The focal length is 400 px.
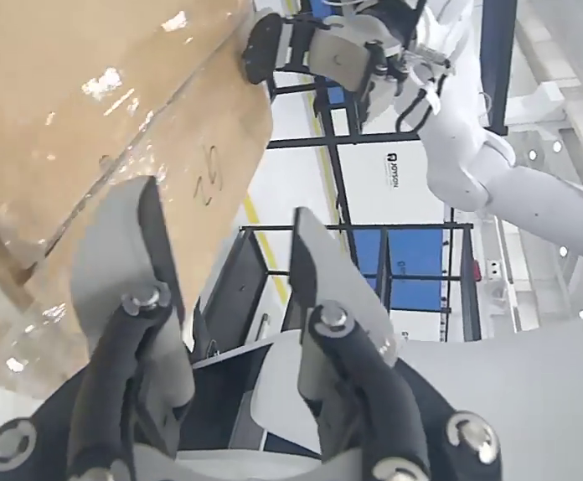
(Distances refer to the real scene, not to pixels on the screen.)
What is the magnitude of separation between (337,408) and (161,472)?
0.038 m

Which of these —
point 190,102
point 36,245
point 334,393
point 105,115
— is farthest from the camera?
point 190,102

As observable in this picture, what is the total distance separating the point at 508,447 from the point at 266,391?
30.8cm

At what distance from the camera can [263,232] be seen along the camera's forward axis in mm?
2333

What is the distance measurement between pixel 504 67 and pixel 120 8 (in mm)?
920

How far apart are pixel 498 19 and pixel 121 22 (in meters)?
0.911

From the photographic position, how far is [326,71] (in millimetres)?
350

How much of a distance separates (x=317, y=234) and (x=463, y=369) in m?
0.453

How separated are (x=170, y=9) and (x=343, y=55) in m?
0.167

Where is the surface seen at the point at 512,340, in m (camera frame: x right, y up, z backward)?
(0.265, -0.120, -0.508)

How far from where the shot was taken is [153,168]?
205mm

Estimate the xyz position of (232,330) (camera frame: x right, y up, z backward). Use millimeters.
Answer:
(-276, -419, -1876)

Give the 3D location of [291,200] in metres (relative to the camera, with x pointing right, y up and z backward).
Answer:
(0.001, 0.279, -2.822)

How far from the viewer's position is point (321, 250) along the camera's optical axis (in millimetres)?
118

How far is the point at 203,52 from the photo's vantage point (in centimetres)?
25.0

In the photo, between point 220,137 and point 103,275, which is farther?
point 220,137

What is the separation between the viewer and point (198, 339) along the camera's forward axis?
3.494 ft

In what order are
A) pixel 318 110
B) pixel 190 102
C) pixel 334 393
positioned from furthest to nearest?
pixel 318 110
pixel 190 102
pixel 334 393

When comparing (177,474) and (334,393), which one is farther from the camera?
(334,393)

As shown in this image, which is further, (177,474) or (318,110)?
(318,110)

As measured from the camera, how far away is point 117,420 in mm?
68

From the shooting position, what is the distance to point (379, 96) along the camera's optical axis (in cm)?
30.3

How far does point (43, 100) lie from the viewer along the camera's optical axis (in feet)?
0.439
